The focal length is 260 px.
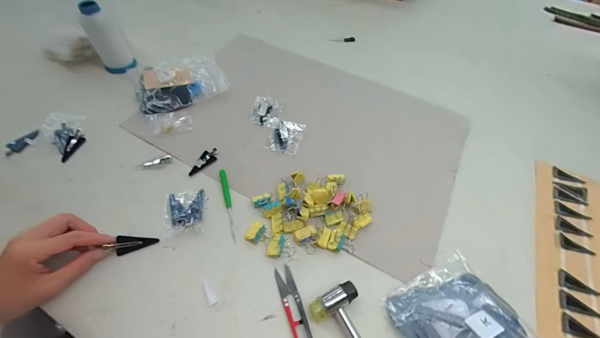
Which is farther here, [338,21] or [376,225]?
[338,21]

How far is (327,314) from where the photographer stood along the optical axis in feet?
0.994

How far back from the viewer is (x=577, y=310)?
0.330 m

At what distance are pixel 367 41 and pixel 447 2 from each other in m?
0.247

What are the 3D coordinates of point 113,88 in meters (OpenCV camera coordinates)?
(-0.405, -0.174, 0.572)

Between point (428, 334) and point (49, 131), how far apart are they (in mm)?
643

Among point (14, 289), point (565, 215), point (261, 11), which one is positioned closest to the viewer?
point (14, 289)

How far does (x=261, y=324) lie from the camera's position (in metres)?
0.310

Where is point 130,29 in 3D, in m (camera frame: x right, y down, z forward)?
(-0.590, -0.485, 0.918)

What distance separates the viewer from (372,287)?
1.090 feet

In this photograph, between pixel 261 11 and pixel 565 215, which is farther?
pixel 261 11

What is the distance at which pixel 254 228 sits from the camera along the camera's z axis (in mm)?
363

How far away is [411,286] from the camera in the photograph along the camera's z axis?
1.078 feet

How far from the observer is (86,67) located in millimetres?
573

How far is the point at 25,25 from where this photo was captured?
1.730 feet

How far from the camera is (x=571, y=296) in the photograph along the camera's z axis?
340 millimetres

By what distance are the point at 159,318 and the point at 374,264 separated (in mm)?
273

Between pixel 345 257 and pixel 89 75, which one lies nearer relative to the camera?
pixel 345 257

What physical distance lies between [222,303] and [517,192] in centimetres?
47.5

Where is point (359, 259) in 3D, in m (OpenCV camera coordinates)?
(0.080, 0.122, 0.355)

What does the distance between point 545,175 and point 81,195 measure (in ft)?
2.408

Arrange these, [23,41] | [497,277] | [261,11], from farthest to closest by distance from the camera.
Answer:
[261,11], [23,41], [497,277]

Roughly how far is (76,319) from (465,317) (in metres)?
0.446
